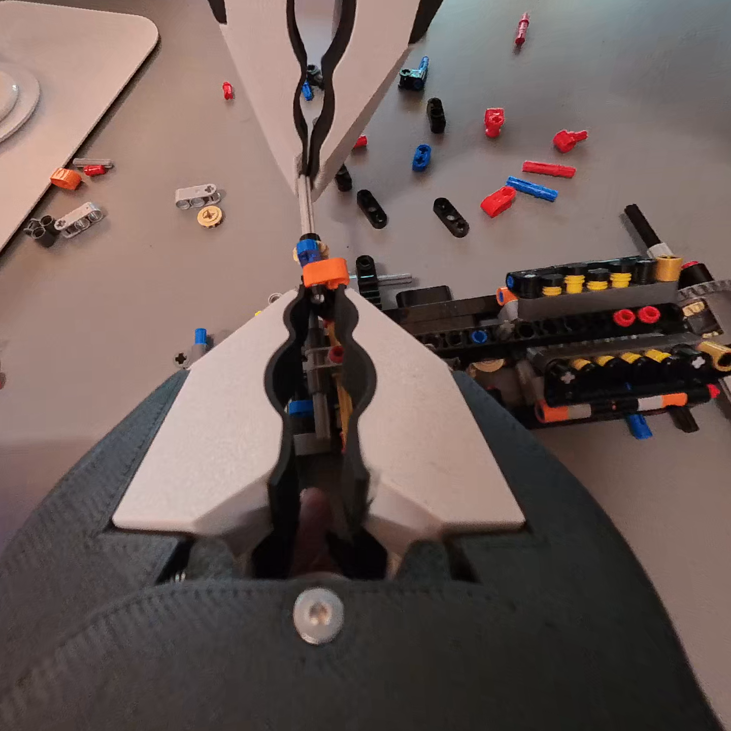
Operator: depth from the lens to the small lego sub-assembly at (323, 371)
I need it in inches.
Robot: about 5.5 inches
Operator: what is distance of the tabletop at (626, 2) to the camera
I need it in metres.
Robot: about 0.250 metres
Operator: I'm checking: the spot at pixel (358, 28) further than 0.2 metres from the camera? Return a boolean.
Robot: false
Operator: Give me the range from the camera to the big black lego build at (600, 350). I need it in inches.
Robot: about 5.8 inches
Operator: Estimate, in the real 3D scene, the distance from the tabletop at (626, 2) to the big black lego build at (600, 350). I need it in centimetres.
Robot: about 25.3 centimetres
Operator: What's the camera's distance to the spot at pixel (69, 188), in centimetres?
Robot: about 20.5 centimetres
